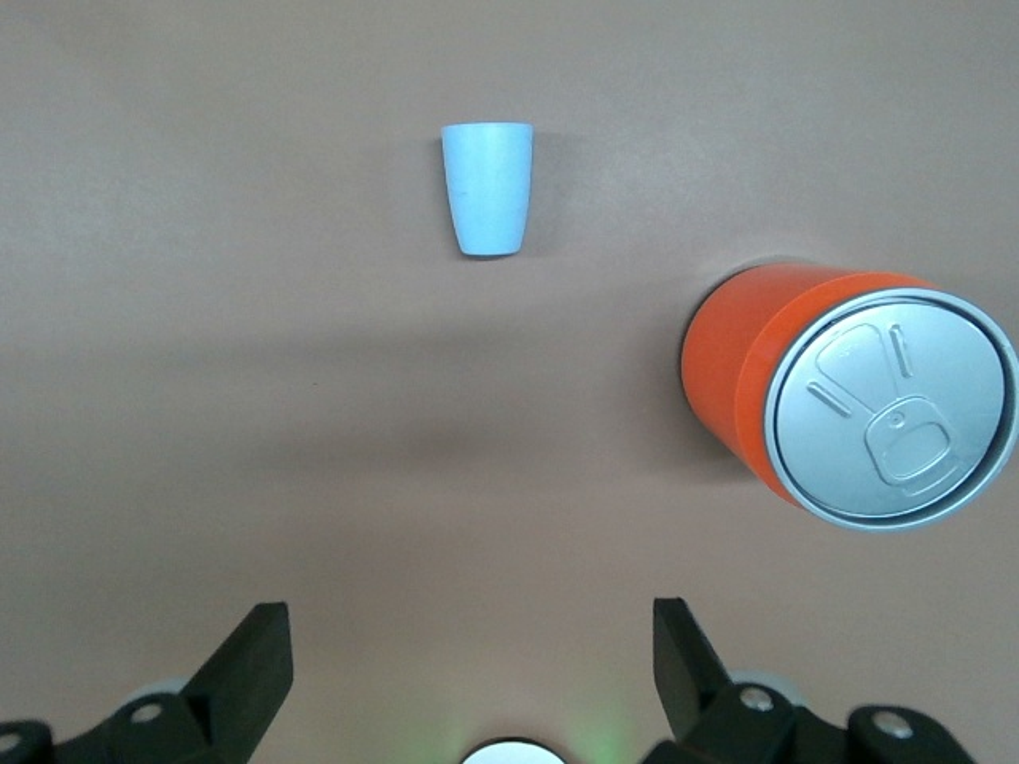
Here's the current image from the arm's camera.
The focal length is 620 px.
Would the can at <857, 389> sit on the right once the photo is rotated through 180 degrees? No.
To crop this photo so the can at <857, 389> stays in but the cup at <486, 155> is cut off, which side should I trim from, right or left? Left.
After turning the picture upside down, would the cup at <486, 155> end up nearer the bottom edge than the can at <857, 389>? Yes.
